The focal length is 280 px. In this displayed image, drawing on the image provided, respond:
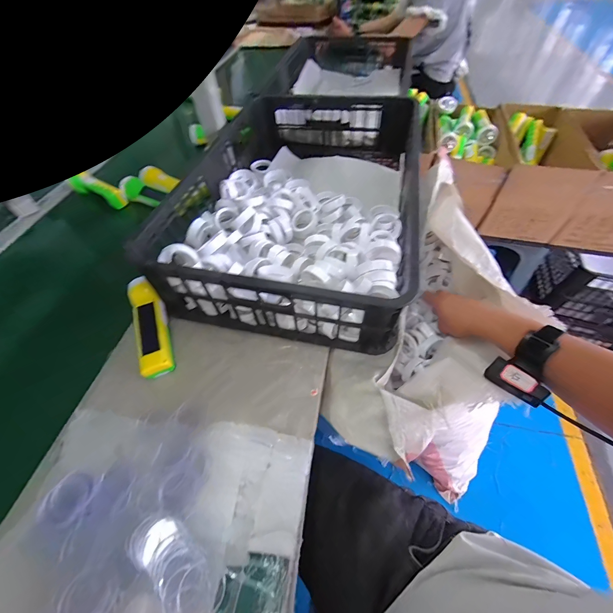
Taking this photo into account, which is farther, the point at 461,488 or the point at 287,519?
the point at 461,488

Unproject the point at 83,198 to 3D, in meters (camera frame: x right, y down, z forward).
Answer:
(-0.575, -0.278, 0.729)

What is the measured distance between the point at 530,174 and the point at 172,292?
0.895 meters

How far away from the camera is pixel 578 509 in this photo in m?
0.896

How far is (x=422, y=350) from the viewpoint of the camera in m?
0.480

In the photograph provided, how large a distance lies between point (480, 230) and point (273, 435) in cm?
90.7

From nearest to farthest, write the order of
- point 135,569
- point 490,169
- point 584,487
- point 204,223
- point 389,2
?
point 135,569
point 204,223
point 490,169
point 584,487
point 389,2

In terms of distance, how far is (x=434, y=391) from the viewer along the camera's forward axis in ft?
1.295

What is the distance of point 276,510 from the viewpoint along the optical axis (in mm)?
318

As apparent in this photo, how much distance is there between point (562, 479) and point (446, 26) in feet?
5.708

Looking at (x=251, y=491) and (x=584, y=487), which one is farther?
(x=584, y=487)

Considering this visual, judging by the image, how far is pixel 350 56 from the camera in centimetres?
113.2

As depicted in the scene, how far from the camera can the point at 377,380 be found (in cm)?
39.5

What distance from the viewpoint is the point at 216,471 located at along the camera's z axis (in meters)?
0.344

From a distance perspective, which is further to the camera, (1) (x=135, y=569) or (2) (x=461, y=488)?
(2) (x=461, y=488)

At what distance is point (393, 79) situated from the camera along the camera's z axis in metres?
0.978

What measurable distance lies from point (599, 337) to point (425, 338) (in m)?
1.174

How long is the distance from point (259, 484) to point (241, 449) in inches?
1.81

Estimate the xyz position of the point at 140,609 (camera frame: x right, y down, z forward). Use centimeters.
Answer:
(-16.0, 29.3, 27.3)

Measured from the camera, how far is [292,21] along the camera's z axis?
1.461 meters

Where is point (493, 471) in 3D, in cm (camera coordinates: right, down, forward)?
(63.1, 55.7, 95.4)

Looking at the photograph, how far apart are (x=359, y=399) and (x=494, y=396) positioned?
0.181 m

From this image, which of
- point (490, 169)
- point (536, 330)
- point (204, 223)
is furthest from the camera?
point (490, 169)
